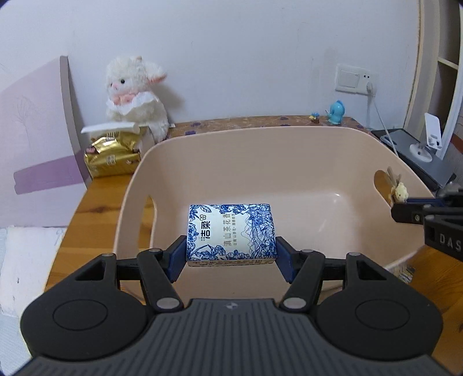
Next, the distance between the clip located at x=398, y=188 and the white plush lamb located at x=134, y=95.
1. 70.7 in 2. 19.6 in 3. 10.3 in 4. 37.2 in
2
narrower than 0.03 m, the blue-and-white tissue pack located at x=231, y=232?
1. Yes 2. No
2
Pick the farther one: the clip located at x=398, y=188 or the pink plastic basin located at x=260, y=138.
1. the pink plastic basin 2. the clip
1
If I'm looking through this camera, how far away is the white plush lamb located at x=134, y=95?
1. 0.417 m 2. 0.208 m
1
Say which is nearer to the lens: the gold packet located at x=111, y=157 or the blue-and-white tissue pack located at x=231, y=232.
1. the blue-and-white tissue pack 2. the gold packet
1
